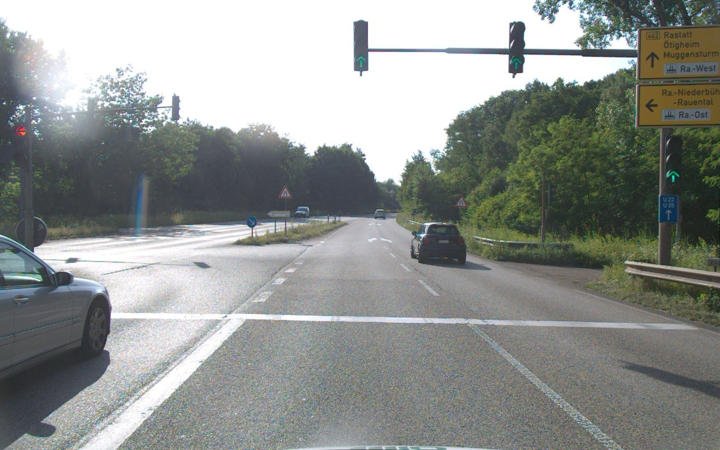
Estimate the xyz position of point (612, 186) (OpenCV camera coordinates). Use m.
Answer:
(17.04, -2.29, 41.81)

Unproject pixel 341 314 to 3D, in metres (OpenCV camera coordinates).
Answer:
(-0.40, 1.43, 9.80)

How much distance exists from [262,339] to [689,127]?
1189 cm

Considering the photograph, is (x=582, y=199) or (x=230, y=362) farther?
(x=582, y=199)

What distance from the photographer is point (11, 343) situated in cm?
489

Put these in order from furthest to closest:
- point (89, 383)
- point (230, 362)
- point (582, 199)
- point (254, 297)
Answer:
point (582, 199), point (254, 297), point (230, 362), point (89, 383)

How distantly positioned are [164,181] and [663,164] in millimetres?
44913

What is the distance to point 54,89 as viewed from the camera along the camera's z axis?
4591cm

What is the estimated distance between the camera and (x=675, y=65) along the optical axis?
1426 centimetres

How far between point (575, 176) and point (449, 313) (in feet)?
106

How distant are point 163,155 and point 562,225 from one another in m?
35.5

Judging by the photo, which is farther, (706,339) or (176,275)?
(176,275)

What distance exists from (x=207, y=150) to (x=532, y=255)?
6119cm

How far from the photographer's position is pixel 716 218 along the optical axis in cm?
2852

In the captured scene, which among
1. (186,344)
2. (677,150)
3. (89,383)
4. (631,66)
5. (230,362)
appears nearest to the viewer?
(89,383)

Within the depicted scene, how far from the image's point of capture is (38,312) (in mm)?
5369

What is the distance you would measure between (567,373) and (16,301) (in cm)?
521

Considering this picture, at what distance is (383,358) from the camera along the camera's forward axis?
671cm

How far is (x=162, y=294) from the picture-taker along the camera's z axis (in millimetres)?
11787

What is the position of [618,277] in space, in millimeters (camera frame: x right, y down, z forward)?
(6440, 1357, 15450)

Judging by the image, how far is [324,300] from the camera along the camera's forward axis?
1140 cm

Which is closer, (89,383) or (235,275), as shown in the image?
(89,383)

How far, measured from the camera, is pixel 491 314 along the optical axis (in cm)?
1016
